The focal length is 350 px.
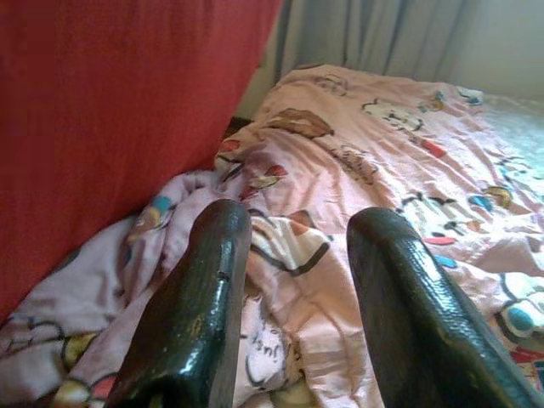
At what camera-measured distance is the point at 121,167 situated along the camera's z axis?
0.387 metres

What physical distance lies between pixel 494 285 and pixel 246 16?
512mm

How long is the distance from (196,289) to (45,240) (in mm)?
347

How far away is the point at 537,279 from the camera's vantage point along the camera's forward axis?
1.627ft

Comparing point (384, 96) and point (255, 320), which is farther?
point (384, 96)

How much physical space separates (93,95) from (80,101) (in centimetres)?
1.4

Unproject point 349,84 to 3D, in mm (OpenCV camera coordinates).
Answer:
(270, -410, 1179)

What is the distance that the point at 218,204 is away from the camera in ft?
0.326

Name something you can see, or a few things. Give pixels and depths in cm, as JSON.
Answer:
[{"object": "blanket", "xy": [305, 161], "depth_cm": 76.3}]

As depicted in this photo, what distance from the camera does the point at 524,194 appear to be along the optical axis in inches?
30.59

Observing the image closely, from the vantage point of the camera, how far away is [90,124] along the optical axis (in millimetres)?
293

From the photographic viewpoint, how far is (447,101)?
1151mm

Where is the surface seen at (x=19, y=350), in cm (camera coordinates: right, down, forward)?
(-23.9, 14.0, 32.2)

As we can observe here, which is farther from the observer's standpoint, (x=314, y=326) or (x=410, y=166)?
(x=410, y=166)

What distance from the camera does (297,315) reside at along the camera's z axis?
417mm

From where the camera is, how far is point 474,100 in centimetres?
116.1

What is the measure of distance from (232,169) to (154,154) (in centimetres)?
36.4
